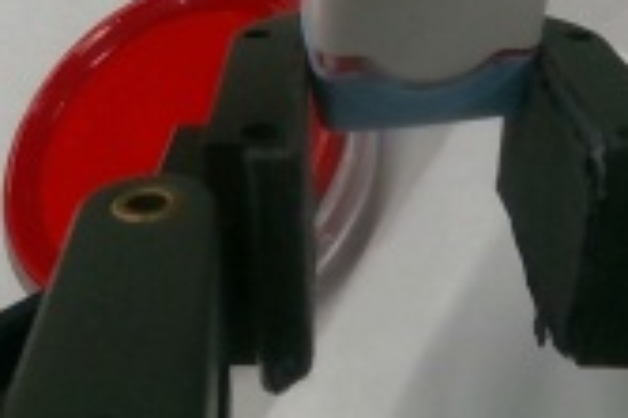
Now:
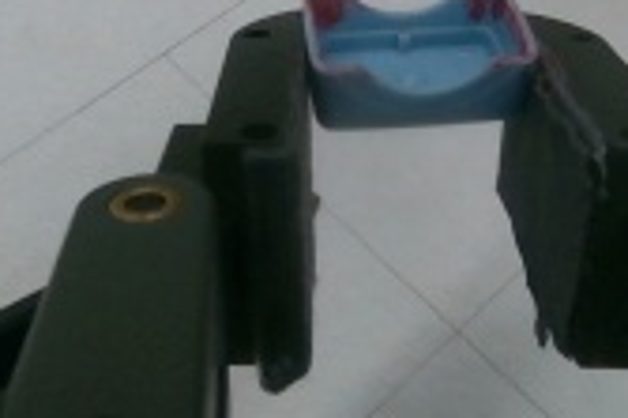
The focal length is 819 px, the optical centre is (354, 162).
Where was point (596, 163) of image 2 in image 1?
on the gripper
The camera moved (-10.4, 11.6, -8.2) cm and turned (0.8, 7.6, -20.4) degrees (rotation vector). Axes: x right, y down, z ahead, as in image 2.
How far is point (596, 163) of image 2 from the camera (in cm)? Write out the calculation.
Match in image 1: it moves with the camera, so can't triangulate
Estimated depth ≈ 7.8 cm
